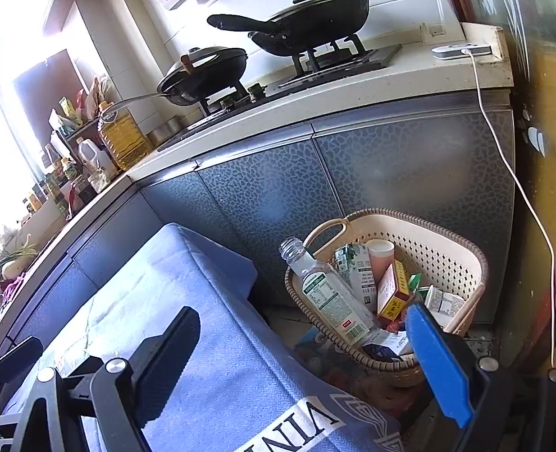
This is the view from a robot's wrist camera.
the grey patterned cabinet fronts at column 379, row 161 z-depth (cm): 47.0
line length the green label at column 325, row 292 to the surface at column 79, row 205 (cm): 124.1
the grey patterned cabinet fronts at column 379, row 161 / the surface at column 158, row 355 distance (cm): 47.9
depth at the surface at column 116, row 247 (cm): 89.1
